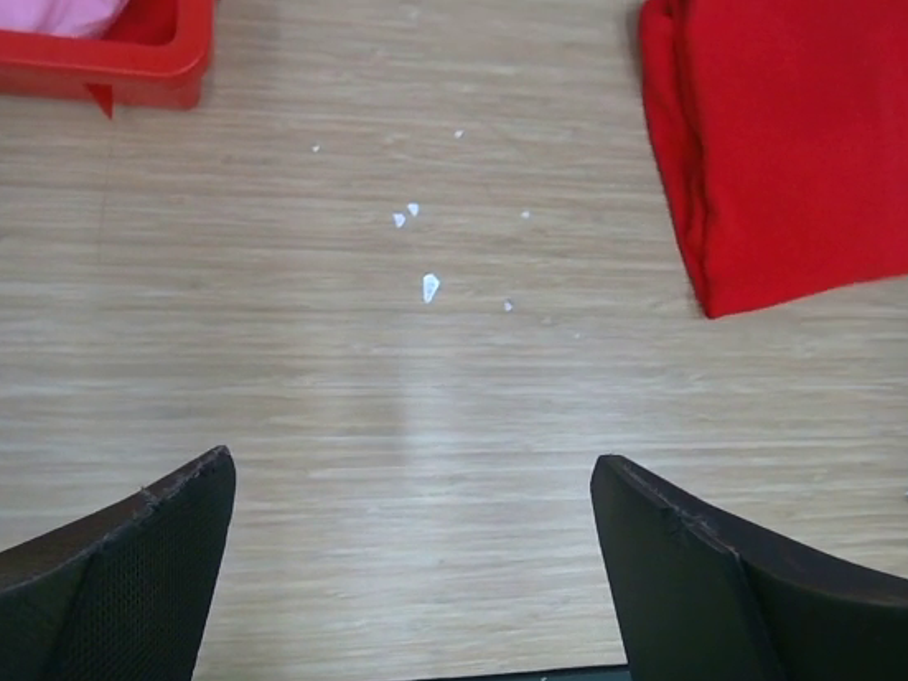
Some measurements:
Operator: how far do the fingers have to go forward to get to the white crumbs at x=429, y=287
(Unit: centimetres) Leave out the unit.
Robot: 19.4
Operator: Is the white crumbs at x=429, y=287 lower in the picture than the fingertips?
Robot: no
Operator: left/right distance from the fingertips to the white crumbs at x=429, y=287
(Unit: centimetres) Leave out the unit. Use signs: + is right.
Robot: 0.3
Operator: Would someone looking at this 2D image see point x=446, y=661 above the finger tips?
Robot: no
